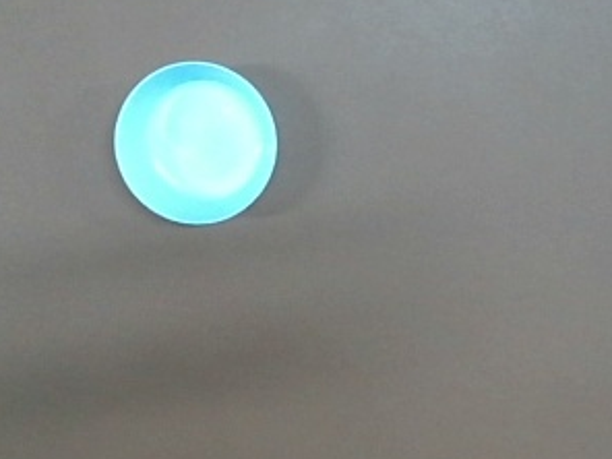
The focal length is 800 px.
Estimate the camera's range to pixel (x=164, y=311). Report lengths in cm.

65.9 centimeters

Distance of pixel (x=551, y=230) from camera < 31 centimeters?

No

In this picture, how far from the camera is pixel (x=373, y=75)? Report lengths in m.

0.623 meters

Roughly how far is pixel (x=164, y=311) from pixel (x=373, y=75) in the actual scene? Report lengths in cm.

25.4 centimeters

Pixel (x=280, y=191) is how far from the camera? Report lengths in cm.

64.0 centimeters

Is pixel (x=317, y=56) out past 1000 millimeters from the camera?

No

